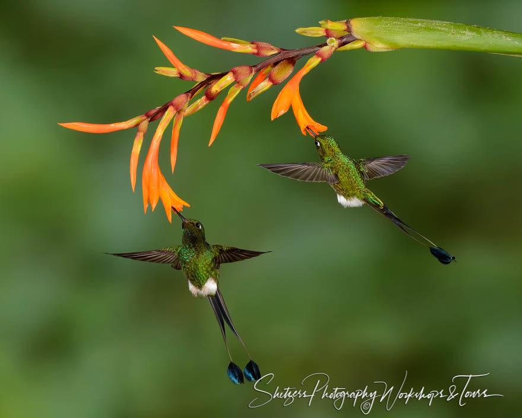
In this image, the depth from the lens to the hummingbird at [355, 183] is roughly 49.2 cm.
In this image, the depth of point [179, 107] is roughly 41.9 cm.
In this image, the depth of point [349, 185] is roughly 49.4 cm.
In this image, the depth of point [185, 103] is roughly 41.9 cm.
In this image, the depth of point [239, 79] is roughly 42.0 cm.
